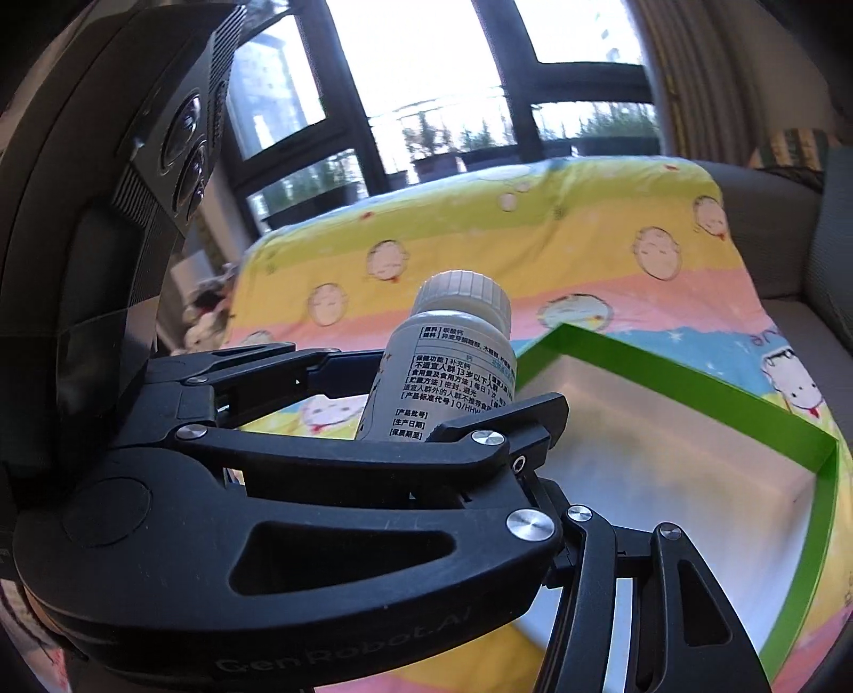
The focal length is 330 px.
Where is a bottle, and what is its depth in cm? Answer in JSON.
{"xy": [448, 364], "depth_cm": 10.0}
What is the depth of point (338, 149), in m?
1.02
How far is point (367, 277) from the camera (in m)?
0.57
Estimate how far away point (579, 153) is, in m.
0.93
